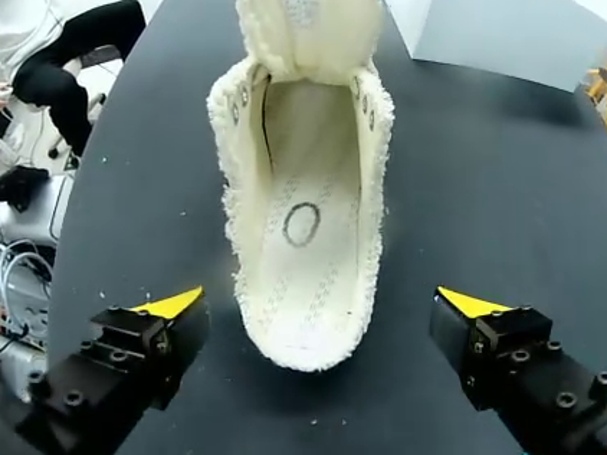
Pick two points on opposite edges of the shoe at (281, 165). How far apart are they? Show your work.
Actual size: about 7.4 cm
Edges: (223, 172), (388, 153)
Apparent size = sqrt((388 - 223)^2 + (172 - 153)^2) = 166 px
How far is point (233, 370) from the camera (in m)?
0.157
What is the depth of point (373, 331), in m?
0.175
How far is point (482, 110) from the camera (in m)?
0.283
